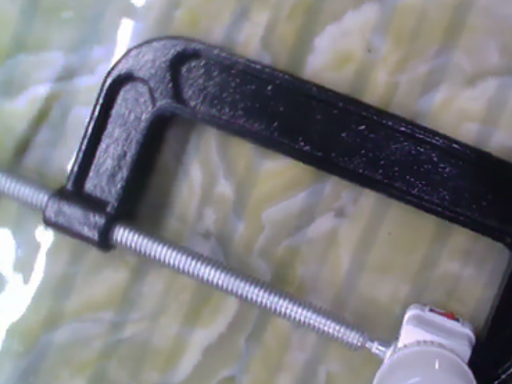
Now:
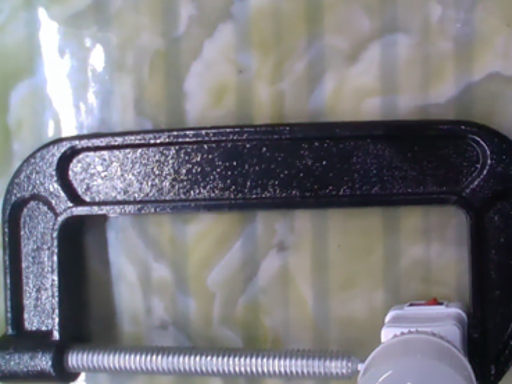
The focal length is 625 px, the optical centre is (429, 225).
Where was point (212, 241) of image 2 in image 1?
[282, 182]
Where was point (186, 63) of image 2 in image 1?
[324, 21]
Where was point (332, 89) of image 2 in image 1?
[442, 100]
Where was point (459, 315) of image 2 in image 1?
[471, 338]
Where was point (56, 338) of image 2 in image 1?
[110, 211]
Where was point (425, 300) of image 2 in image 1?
[443, 310]
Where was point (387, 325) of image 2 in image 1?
[408, 321]
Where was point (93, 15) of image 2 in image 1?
out of view
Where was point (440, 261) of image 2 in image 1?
[469, 283]
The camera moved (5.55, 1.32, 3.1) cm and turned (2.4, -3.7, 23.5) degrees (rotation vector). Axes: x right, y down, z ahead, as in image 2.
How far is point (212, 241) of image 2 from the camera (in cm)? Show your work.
In image 1: (282, 182)
Lens distortion: small
With the camera's turn undone = (282, 182) rotated by (-2.4, 3.7, -23.5) degrees = (323, 261)
Shift in x = 323 - 212 = 111 px
Pixels from centre = 323 - 429 = -106 px
Depth = (focal length * move right - pixels from centre * move ahead) / shift = (625 * 5.55 - (-106) * 3.1) / 111 = (3468.75 - (-328.6)) / 111 = 3797.35 / 111 = 34.2 cm
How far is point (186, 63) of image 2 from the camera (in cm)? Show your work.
In image 1: (324, 21)
Lens distortion: small
With the camera's turn undone = (324, 21) rotated by (-2.4, 3.7, -23.5) degrees = (299, 100)
Shift in x = 299 - 186 = 113 px
Pixels from centre = 299 - 429 = -130 px
Depth = (focal length * move right - pixels from centre * move ahead) / shift = (625 * 5.55 - (-130) * 3.1) / 113 = (3468.75 - (-403)) / 113 = 3871.75 / 113 = 34.3 cm
